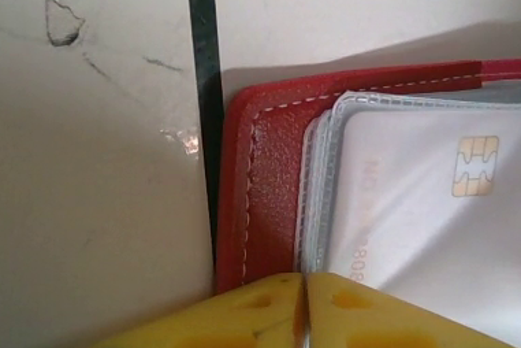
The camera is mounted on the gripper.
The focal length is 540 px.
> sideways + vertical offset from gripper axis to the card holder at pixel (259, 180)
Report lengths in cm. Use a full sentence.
Lining up the fingers on the card holder at pixel (259, 180) means moving them 0.6 cm left and 2.5 cm up.
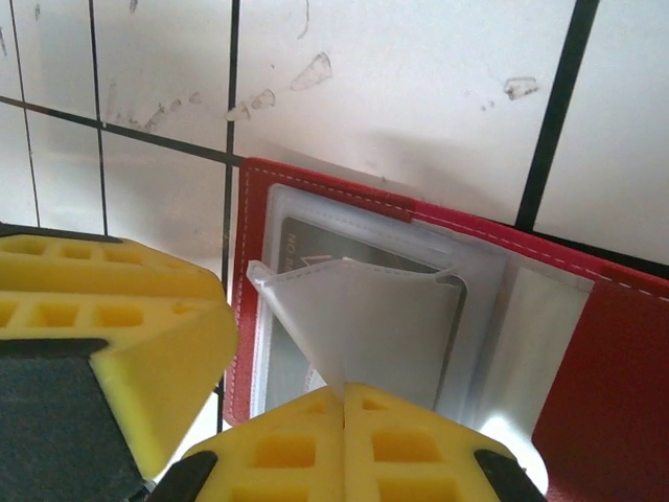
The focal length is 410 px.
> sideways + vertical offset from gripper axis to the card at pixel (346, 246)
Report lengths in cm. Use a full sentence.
Lining up the fingers on the card at pixel (346, 246) means moving them 0.1 cm right and 2.3 cm up.
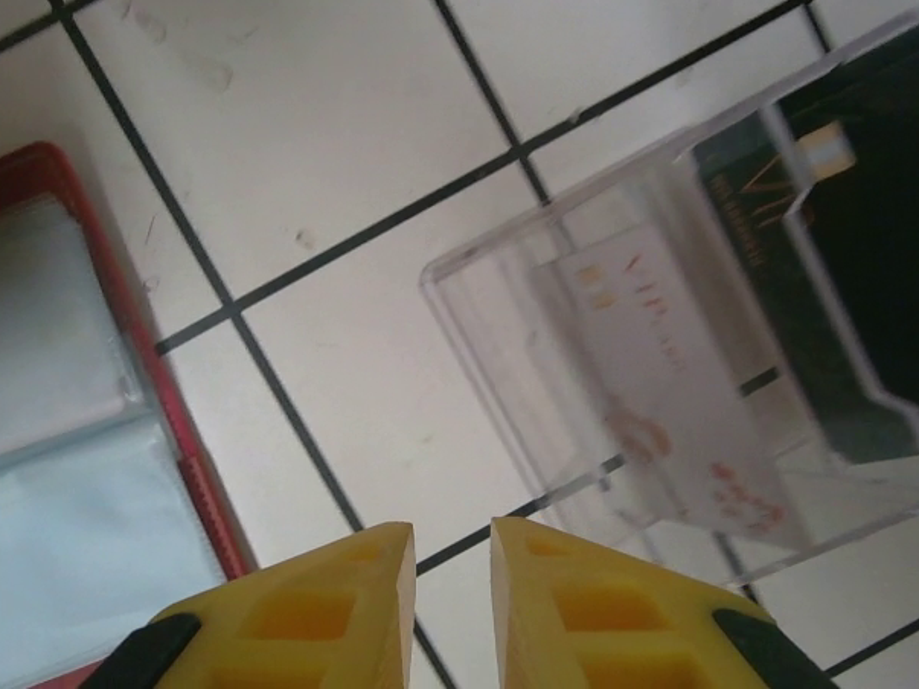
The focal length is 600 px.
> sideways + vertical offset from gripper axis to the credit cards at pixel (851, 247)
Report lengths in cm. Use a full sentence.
Lining up the fingers on the credit cards at pixel (851, 247) means moving them 9.2 cm right and 2.8 cm up.
